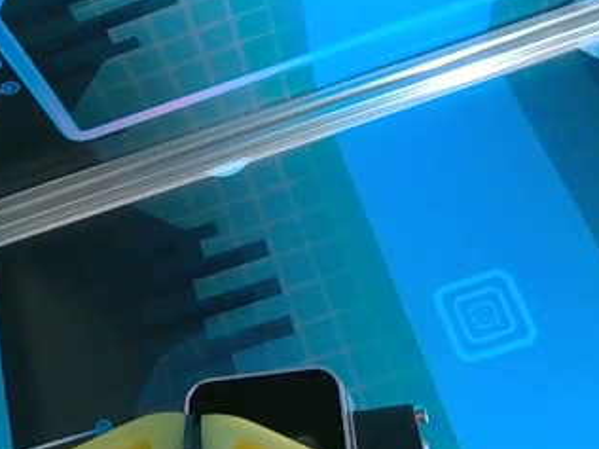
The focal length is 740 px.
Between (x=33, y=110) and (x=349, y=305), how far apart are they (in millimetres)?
364

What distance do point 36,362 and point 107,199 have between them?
191 mm

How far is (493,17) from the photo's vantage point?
803mm

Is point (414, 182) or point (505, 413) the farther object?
point (414, 182)

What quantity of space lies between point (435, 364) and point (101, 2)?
0.446m

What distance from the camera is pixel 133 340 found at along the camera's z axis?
75.5cm

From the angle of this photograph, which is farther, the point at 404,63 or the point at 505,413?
the point at 404,63

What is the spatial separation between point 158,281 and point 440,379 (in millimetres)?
296

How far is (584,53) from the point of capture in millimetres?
826

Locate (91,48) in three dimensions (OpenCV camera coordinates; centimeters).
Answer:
(-18.4, -15.7, 63.3)

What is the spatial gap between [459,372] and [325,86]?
324mm

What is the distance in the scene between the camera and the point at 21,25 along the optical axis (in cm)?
57.9

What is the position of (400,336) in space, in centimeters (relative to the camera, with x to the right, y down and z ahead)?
(9.4, 10.6, 73.4)

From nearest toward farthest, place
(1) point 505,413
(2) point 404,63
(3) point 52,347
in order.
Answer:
(1) point 505,413 → (3) point 52,347 → (2) point 404,63

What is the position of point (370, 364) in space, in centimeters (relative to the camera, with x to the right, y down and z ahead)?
(6.5, 13.2, 72.6)

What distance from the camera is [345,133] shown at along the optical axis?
0.822 metres

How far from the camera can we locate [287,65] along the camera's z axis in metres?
0.754

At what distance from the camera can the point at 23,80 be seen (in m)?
0.637

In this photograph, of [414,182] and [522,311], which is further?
[414,182]

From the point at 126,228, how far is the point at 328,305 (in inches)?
9.37

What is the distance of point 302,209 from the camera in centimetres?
79.3

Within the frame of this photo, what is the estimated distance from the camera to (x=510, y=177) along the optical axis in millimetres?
783

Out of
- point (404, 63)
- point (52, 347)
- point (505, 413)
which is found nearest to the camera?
point (505, 413)
